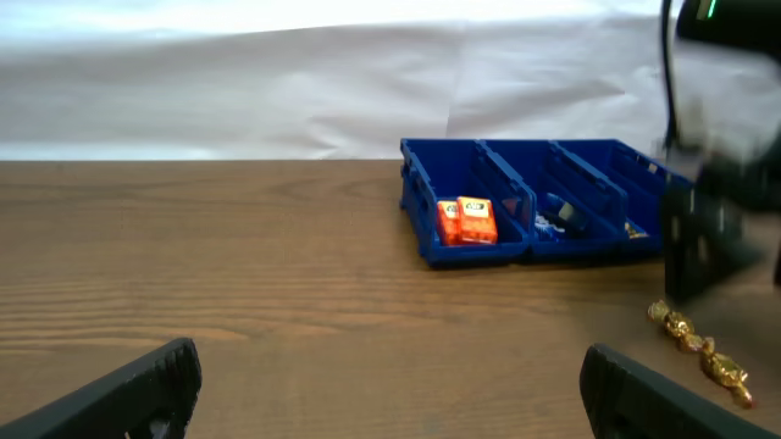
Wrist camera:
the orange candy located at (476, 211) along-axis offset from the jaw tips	30.0 centimeters
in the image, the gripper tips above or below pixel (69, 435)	above
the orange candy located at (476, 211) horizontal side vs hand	right
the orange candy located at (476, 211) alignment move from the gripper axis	right by 7.7 centimeters and down by 9.8 centimeters
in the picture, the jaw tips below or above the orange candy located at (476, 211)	below
